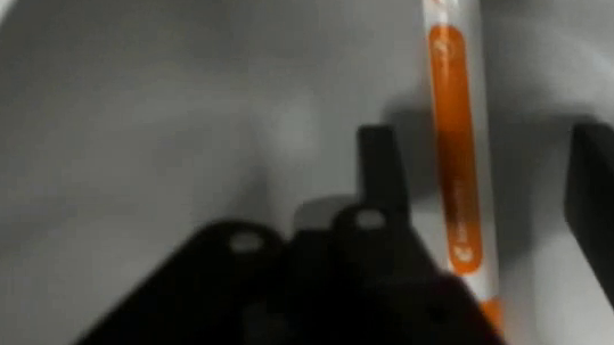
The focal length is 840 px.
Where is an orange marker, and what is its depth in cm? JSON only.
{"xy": [458, 108], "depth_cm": 16.1}
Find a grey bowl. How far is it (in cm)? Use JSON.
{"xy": [139, 75], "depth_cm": 13.4}
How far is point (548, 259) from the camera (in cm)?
18.0
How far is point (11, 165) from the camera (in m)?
0.117
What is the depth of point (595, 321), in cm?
18.3
